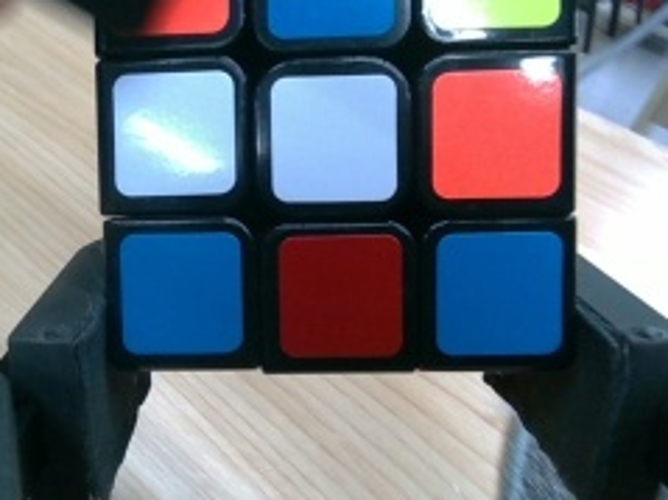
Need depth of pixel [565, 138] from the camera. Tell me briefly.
About 7.3 cm.
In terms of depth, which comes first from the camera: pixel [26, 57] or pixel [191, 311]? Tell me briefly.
Pretty sure it's pixel [191, 311].
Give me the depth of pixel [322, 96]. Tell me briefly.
Maybe 7.0 cm.
